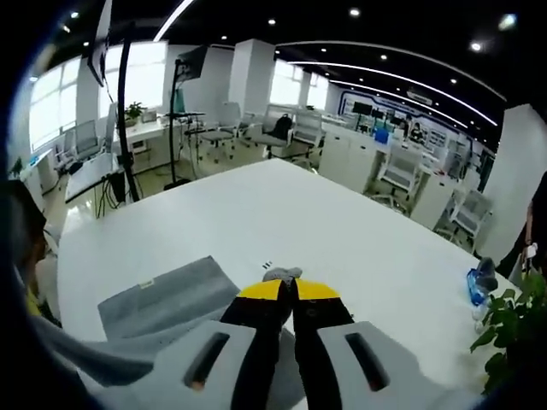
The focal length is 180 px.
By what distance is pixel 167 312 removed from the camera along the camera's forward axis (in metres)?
0.246

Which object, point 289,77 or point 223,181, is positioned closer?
point 223,181

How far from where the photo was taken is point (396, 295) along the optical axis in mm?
342

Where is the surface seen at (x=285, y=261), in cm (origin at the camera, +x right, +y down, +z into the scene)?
(1.0, 15.5, 42.2)

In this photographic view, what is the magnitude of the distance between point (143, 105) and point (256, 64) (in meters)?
2.874

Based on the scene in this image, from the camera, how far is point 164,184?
2.118 m

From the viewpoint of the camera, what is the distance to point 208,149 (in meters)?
3.252

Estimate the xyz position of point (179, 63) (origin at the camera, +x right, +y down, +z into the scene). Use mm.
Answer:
(-1025, -1351, 1186)

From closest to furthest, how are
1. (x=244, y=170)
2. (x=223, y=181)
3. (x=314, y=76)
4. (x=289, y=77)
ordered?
(x=223, y=181), (x=244, y=170), (x=289, y=77), (x=314, y=76)

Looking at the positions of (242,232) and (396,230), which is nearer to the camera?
(242,232)

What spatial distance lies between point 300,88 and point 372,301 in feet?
22.211

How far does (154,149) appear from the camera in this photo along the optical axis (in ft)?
7.661

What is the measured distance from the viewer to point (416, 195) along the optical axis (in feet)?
7.089

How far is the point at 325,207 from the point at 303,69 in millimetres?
6638

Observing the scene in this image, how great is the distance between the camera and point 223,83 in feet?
13.108

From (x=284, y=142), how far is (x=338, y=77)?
5.462 meters

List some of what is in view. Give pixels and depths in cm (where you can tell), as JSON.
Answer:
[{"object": "stand", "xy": [122, 111]}, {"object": "plant", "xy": [513, 316]}, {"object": "blue bottle", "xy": [479, 278]}, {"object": "table", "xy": [282, 213], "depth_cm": 59.0}]

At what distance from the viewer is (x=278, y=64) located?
178.65 inches
